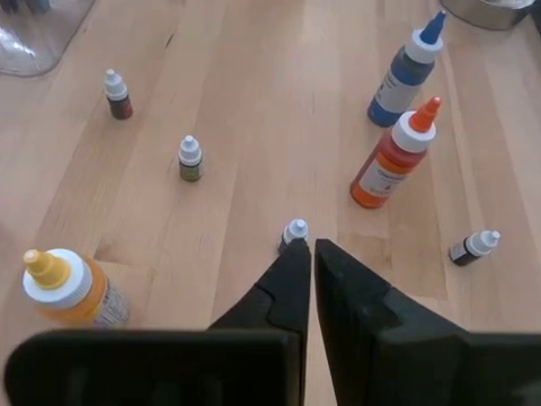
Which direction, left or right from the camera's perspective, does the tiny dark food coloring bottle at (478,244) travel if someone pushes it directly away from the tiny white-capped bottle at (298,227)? right
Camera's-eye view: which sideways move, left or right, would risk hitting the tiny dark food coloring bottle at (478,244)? right
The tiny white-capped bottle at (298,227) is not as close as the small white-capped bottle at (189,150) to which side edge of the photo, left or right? left
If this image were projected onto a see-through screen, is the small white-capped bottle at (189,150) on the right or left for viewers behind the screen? right
